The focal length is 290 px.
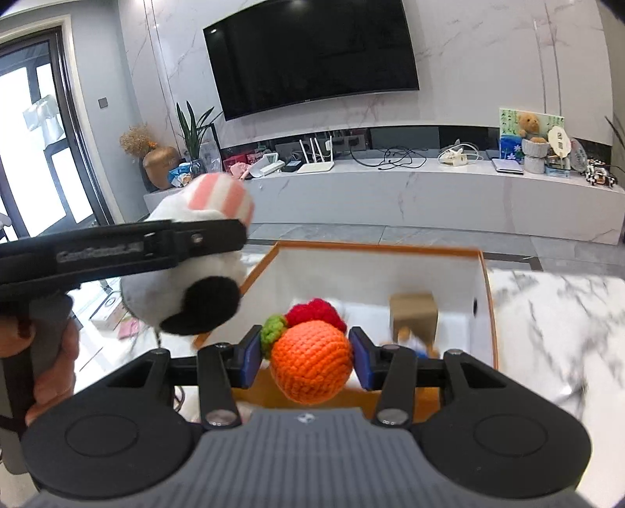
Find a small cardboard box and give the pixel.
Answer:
[414, 317]

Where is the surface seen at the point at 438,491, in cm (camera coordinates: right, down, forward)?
(2.1, 3.9, 3.4)

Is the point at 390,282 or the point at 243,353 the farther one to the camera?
the point at 390,282

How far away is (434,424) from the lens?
0.053 m

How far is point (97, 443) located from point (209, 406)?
1.19 inches

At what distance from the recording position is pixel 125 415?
0.166 ft

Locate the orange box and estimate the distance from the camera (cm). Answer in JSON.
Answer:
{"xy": [375, 250], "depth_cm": 39.2}

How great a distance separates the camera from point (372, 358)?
0.096 meters

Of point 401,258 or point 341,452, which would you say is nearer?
point 341,452

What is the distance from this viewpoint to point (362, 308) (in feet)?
1.439

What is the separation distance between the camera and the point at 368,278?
1.359 ft

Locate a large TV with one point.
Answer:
(313, 55)

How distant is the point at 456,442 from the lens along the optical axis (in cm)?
4.6

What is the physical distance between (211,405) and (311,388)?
0.052 m

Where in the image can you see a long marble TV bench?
[430,184]

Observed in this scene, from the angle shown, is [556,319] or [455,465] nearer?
[455,465]

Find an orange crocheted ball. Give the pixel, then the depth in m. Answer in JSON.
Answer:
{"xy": [311, 365], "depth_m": 0.103}

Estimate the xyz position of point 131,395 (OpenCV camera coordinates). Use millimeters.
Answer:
(-46, 35, 58)

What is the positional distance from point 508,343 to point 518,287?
0.435 feet

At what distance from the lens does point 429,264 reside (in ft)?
1.240

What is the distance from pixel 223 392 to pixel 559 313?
0.490m

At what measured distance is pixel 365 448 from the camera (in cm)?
4.8

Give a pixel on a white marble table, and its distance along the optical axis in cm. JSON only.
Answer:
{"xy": [547, 313], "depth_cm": 33.9}
